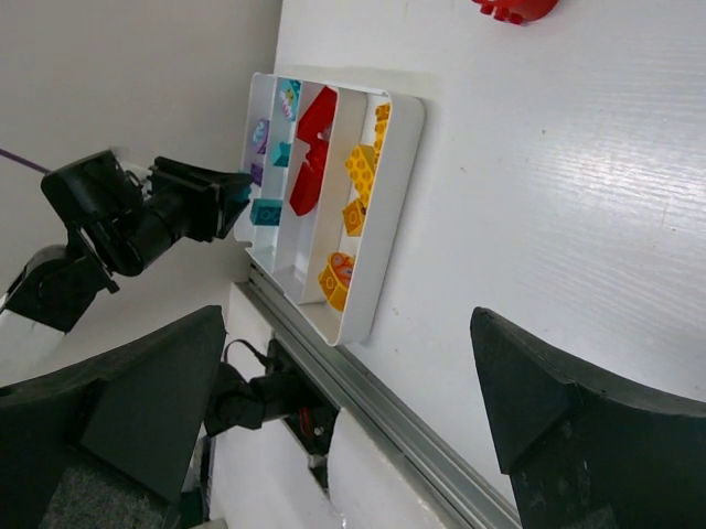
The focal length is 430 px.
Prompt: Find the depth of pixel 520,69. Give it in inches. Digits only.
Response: 12.8

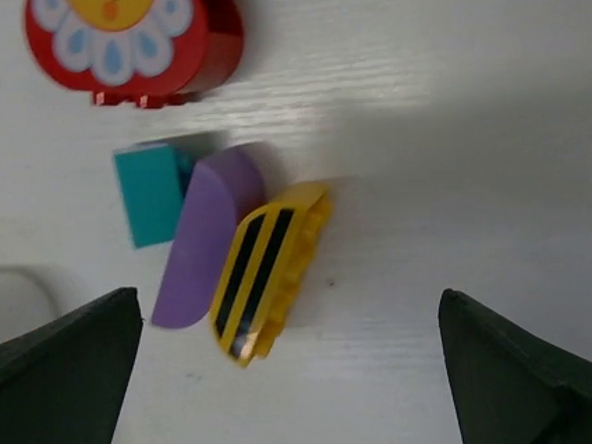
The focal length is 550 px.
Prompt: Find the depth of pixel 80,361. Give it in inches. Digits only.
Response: 4.4

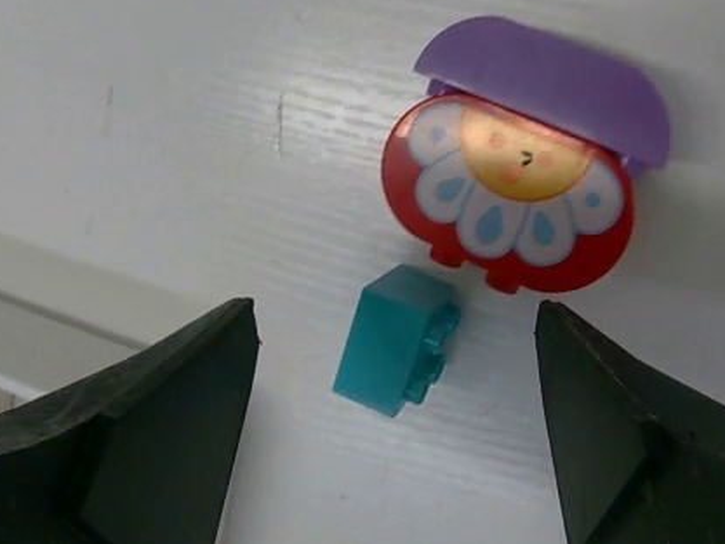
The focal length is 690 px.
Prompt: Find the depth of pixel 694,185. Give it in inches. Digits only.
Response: 6.8

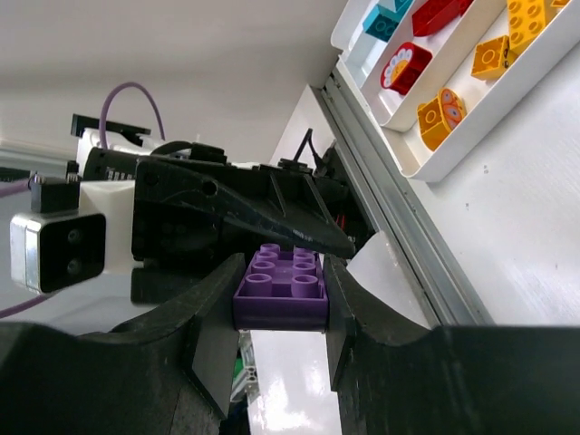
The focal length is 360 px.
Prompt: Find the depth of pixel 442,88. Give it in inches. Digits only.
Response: 14.8

